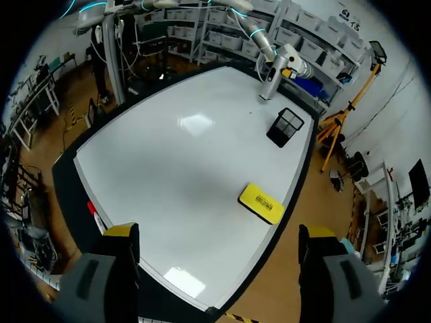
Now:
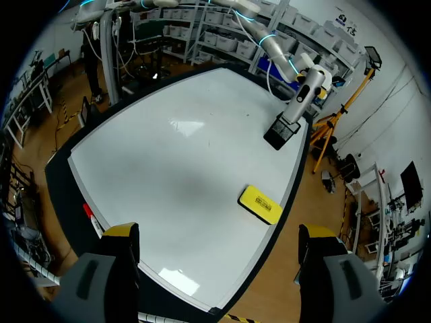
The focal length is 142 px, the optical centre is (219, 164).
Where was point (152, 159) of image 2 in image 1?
[155, 158]
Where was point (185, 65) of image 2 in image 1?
[192, 65]
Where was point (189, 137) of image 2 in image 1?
[191, 136]
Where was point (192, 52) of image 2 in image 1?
[198, 52]
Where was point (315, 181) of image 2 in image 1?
[323, 180]
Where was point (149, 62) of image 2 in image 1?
[154, 63]
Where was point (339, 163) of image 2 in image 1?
[347, 161]
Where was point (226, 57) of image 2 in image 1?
[232, 56]
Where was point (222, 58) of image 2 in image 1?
[228, 57]
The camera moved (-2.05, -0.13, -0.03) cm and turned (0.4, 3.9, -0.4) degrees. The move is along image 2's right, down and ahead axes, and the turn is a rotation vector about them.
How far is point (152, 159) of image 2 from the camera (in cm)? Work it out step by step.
Match in image 1: (155, 158)
Lens distortion: too large to triangulate
Depth by eye ~ 32.4 cm
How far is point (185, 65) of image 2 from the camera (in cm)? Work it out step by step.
Match in image 1: (192, 65)
Lens distortion: too large to triangulate
Depth by eye ~ 219.0 cm
